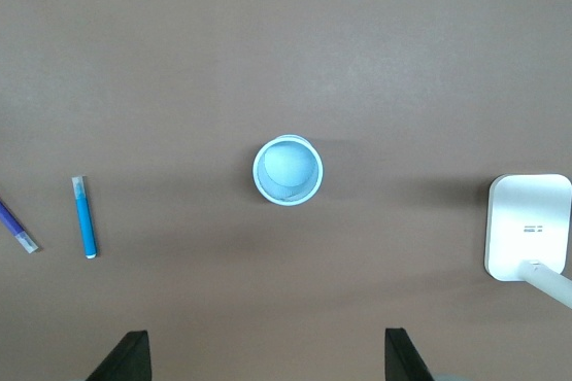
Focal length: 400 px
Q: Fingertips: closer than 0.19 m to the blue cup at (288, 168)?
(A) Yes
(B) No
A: (B)
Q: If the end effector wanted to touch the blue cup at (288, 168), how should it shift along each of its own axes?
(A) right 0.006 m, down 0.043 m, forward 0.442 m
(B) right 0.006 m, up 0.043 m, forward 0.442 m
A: (B)
